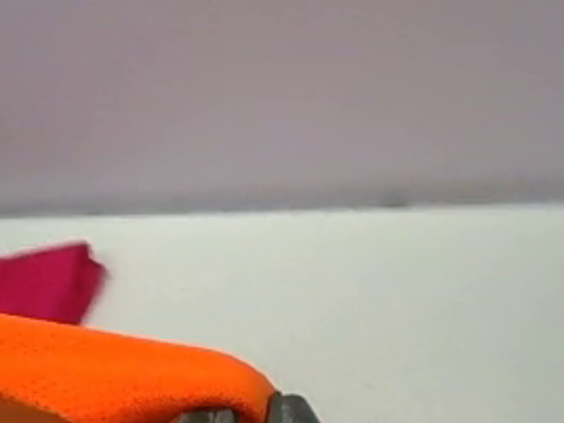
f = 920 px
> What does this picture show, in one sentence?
A close view of orange mesh fabric by a dark gripper tip, with a magenta-red cloth on a white surface behind it.
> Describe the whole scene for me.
A bright orange mesh fabric comes in from the lower left, next to a dark gripper tip at the bottom edge. Behind it, a magenta-red piece of cloth sits at the left on a plain white surface. The background above is a blurry greyish-pink.
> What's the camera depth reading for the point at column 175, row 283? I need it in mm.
929
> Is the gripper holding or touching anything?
Yes, it looks to be in contact with the orange mesh fabric.
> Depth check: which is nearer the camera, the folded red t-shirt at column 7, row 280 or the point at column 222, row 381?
point at column 222, row 381
